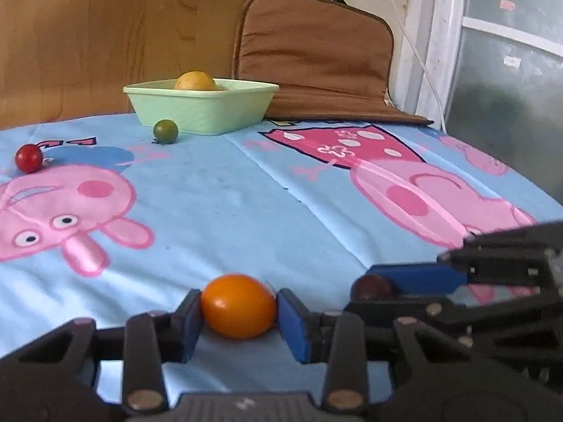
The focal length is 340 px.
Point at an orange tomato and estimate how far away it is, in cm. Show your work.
Position in the image: (238, 306)
Edges: (238, 273), (238, 339)
Size in the image = 339 - 273 = 66 px
Physical size ≈ 2.9 cm
Depth = focal length * physical size / size in the image = 340 * 2.9 / 66 = 14.9 cm
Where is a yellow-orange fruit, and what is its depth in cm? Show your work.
Position in the image: (195, 81)
Edges: (176, 81), (215, 81)
Size in the image = 215 - 176 = 39 px
Physical size ≈ 5.7 cm
Depth = focal length * physical size / size in the image = 340 * 5.7 / 39 = 49.7 cm
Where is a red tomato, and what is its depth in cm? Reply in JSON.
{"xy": [28, 158], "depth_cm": 27.1}
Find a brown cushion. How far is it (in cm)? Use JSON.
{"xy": [314, 53], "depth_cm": 59.1}
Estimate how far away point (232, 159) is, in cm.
32.9
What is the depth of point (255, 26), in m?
0.530
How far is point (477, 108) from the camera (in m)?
0.564
